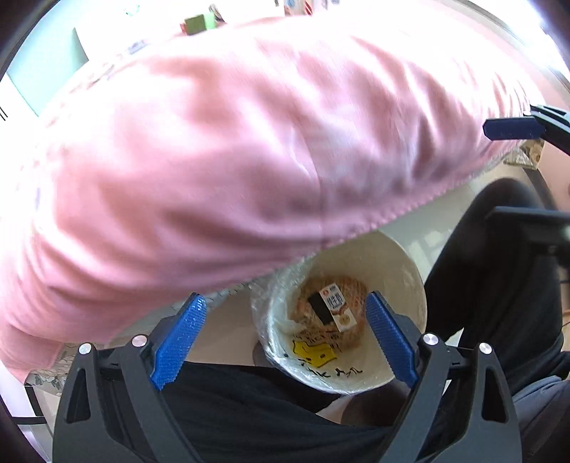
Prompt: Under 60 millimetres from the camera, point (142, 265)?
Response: No.

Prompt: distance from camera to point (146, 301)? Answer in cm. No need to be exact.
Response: 14 centimetres from the camera.

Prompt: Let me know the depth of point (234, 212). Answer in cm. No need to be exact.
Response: I'd estimate 12 centimetres.

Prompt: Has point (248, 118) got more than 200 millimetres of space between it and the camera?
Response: No.

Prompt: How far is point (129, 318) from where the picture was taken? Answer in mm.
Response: Point (129, 318) sits about 156 millimetres away.

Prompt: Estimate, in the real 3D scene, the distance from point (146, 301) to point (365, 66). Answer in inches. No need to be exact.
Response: Approximately 9 inches.

